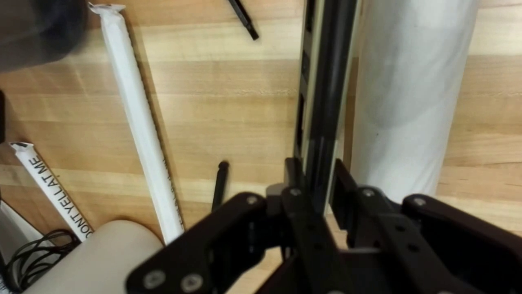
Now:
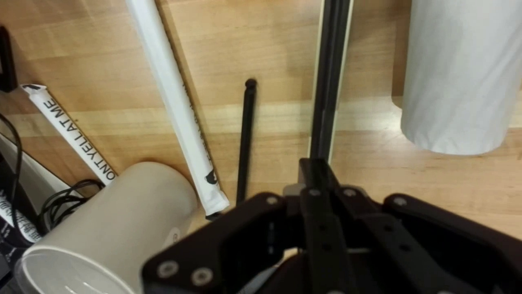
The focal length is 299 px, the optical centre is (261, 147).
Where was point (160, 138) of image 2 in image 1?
[137, 199]
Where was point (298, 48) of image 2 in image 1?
[265, 142]
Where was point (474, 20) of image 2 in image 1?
[393, 162]
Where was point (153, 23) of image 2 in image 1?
[141, 110]
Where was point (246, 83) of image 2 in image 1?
[219, 164]
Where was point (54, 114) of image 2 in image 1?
[37, 170]
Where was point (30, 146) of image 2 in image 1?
[7, 194]
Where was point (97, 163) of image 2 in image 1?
[73, 217]
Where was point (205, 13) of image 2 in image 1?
[188, 106]
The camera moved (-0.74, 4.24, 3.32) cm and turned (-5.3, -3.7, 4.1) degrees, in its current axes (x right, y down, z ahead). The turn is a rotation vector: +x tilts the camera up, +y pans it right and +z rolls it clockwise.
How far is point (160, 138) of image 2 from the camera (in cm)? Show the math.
In image 1: (137, 199)
Lens distortion: small
Without the rotation = (137, 199) rotated by (5.3, 3.7, -4.1) degrees = (163, 178)
Disparity in y = 178 - 138 = 40 px
Pixels from centre = 178 - 147 = 31 px
Depth = (focal length · move down - pixels from centre · move ahead) / disparity = (299 · 4.24 - 31 · 3.32) / 40 = (1267.76 - 102.92) / 40 = 1164.84 / 40 = 29.1 cm
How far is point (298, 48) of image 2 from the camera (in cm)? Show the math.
In image 1: (265, 142)
Lens distortion: small
Without the rotation = (265, 142) rotated by (5.3, 3.7, -4.1) degrees = (283, 113)
Disparity in y = 113 - 48 = 65 px
Pixels from centre = 113 - 147 = -34 px
Depth = (focal length · move down - pixels from centre · move ahead) / disparity = (299 · 4.24 - (-34) · 3.32) / 65 = (1267.76 - (-112.88)) / 65 = 1380.64 / 65 = 21.2 cm
